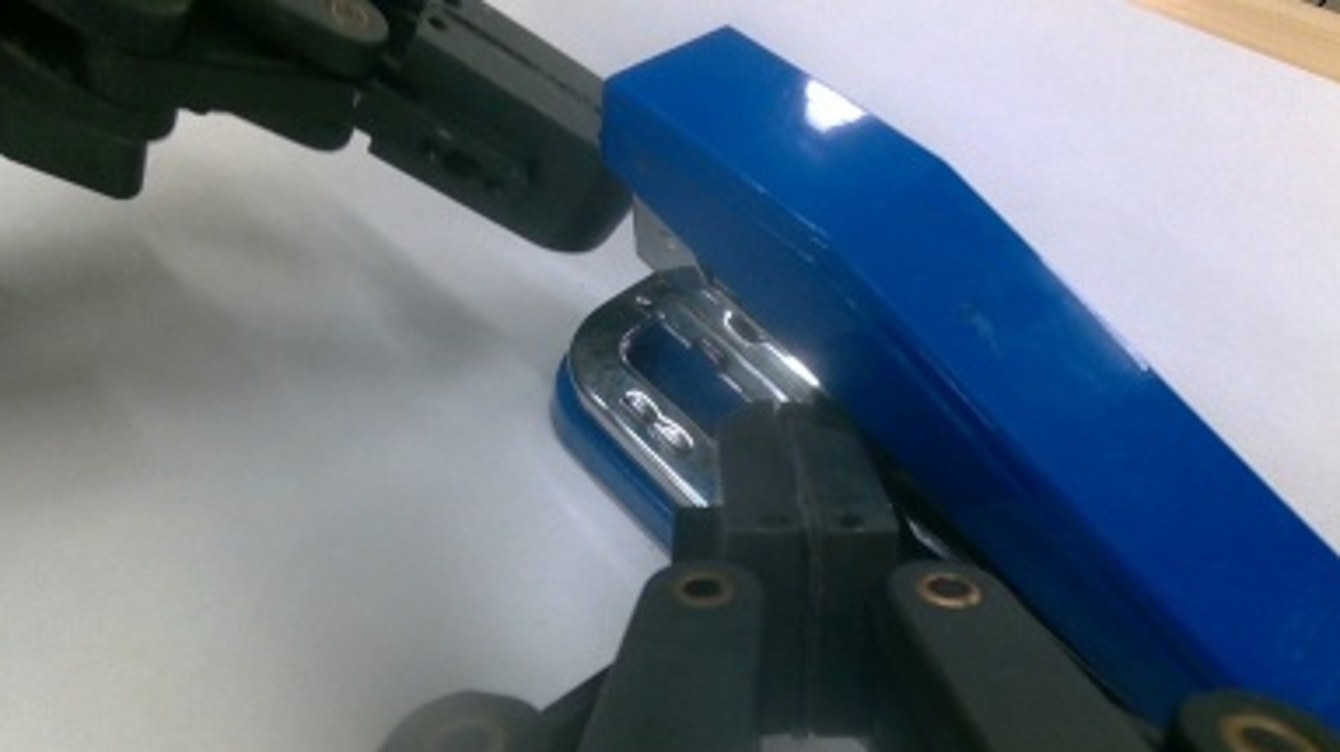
What would a ruler say the blue cover at pixel x=1145, y=543 is, lengthwise (inches)?

Around 3.9 inches, longest side.

